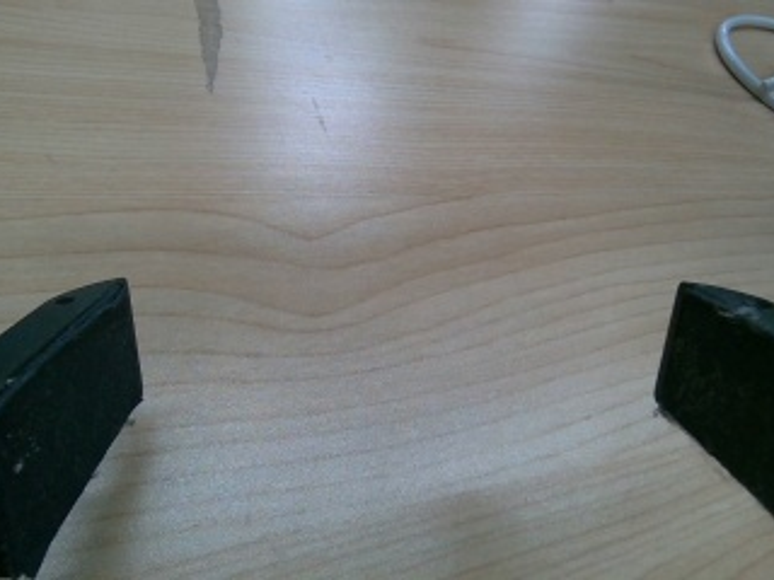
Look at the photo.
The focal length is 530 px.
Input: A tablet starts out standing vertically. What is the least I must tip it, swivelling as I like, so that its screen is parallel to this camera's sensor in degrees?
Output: 51
